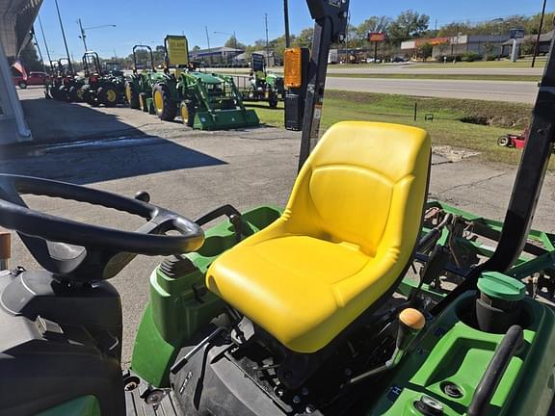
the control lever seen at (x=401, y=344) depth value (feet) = 4.0
